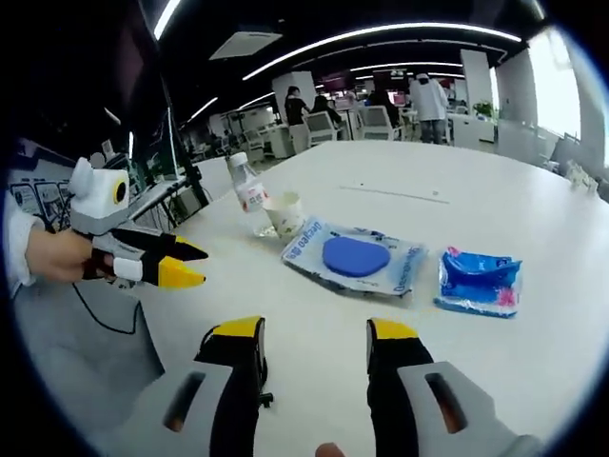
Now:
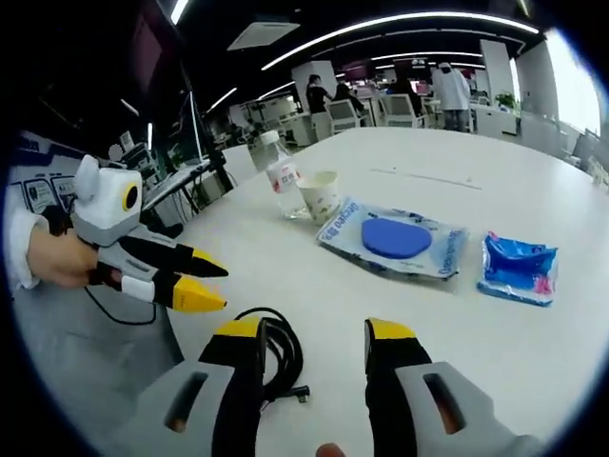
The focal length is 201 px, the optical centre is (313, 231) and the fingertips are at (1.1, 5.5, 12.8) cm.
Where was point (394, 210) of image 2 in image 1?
[356, 229]
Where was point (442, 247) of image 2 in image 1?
[400, 264]
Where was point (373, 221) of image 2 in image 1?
[335, 240]
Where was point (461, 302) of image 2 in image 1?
[417, 317]
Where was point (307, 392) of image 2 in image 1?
[271, 399]
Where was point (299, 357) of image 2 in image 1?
[265, 367]
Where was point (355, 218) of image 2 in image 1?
[318, 237]
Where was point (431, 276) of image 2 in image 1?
[386, 294]
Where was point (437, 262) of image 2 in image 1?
[393, 280]
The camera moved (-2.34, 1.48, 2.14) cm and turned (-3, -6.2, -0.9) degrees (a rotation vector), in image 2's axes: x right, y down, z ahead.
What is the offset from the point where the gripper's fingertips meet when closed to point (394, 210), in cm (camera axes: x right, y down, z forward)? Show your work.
In image 1: (356, 229)
Lens distortion: too large to triangulate
Estimated depth ~ 32.1 cm
Right of the camera ~ 13.7 cm
Down from the camera ~ -3.4 cm
From the fingertips = (right, down, depth) - fingertips = (13.7, -3.4, 32.1) - (1.1, 5.5, 12.8) = (12.6, -8.9, 19.3) cm
Is that point where the fingertips would close? no
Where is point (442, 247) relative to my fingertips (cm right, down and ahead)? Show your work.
In image 1: (400, 264)
Lens distortion: too large to triangulate
Estimated depth ~ 23.1 cm
Right of the camera ~ 17.5 cm
Down from the camera ~ 2.2 cm
From the fingertips = (right, down, depth) - fingertips = (17.5, 2.2, 23.1) - (1.1, 5.5, 12.8) = (16.4, -3.3, 10.3) cm
Is that point where the fingertips would close? no
